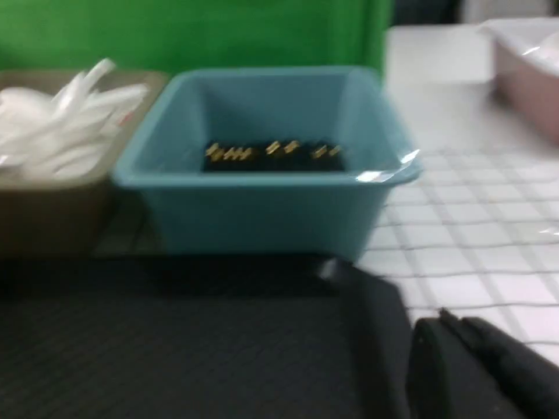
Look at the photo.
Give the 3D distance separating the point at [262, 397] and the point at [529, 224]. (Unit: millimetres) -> 318 millimetres.
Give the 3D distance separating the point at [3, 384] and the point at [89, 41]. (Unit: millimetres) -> 438 millimetres.
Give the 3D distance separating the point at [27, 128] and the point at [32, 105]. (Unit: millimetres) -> 61 millimetres.
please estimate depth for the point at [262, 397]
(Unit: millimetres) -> 317 millimetres.
